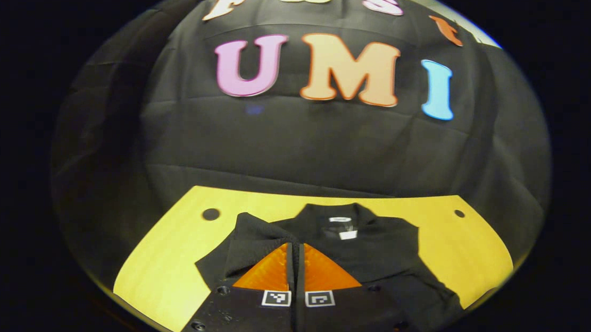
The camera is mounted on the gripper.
Query: Kindly provide the distance between pixel [313, 126] and the small white tag at [347, 235].
Result: 40 centimetres
Query: What is the depth value of the garment at [378, 247]?
Result: 27 centimetres
Query: What's the distance from my viewpoint to the small white tag at [347, 235]?
Result: 32 centimetres
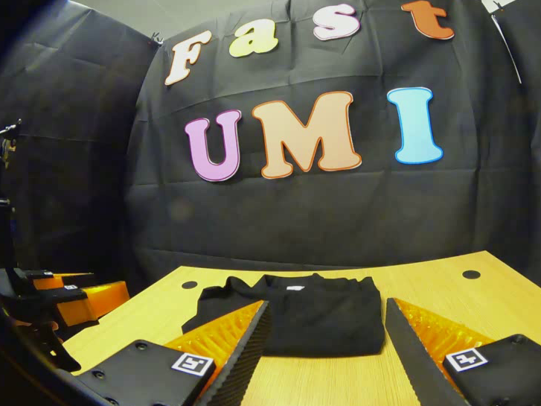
Query: Kindly provide the distance between pixel [475, 132] and the garment at [303, 323].
Result: 82 centimetres
Query: What is the depth value of the garment at [303, 323]?
Result: 38 centimetres
Query: What's the distance from my viewpoint to pixel [179, 70]?
Result: 95 centimetres
